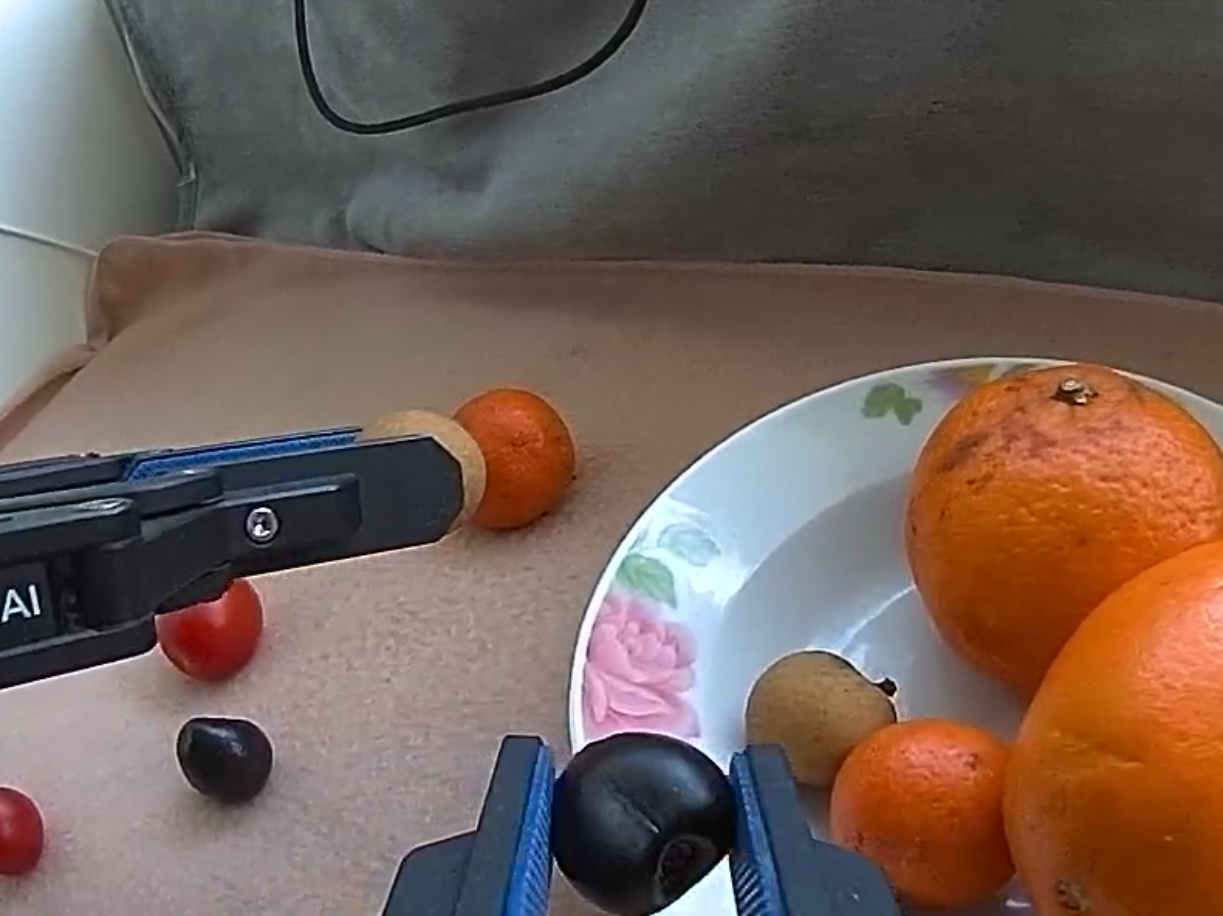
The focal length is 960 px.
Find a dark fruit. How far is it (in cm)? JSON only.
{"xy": [644, 822], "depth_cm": 10.8}
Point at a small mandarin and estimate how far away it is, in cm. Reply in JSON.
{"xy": [924, 814], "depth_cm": 14.6}
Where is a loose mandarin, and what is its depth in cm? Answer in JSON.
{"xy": [524, 458], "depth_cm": 26.2}
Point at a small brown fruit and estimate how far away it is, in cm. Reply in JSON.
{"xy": [816, 701], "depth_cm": 17.8}
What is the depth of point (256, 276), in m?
0.441
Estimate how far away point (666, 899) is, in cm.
10.8
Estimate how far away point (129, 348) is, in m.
0.445
